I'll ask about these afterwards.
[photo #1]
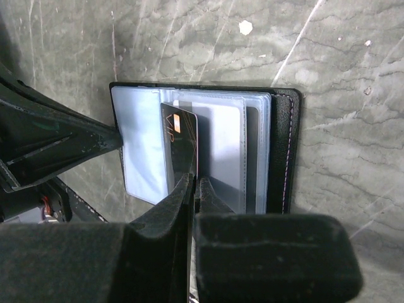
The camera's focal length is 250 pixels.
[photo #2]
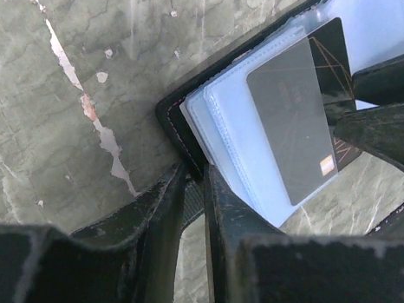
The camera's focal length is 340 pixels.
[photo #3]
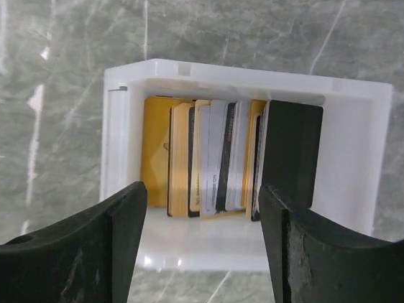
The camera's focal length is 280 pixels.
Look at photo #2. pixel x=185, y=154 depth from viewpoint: 14 cm
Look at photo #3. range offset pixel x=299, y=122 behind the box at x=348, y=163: 3 cm
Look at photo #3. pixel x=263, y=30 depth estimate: 23 cm
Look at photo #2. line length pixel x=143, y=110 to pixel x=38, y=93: 4 cm
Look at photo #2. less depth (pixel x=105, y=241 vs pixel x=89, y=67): pixel x=105, y=241
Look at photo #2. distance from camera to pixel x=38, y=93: 11 cm
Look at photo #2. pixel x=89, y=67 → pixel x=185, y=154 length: 5 cm
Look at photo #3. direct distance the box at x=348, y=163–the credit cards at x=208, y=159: 10 cm
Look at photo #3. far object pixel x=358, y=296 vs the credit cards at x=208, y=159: the credit cards at x=208, y=159
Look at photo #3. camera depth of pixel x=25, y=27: 22 cm
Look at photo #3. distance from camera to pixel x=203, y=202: 22 cm
